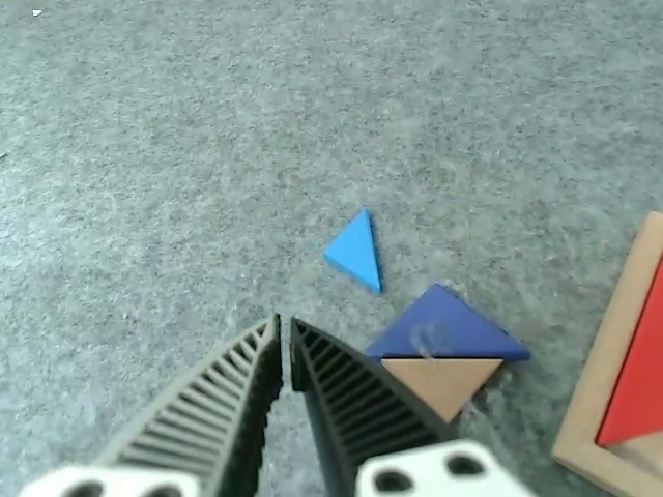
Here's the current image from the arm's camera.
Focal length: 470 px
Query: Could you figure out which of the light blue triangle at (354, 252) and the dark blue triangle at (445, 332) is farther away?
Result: The light blue triangle.
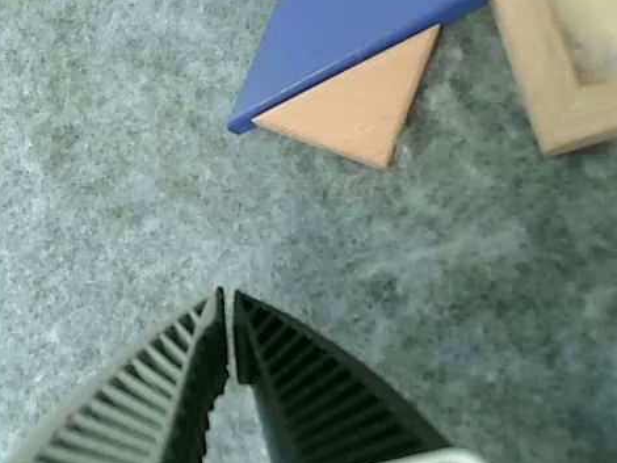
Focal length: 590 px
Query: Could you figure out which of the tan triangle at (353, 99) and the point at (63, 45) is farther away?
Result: The point at (63, 45).
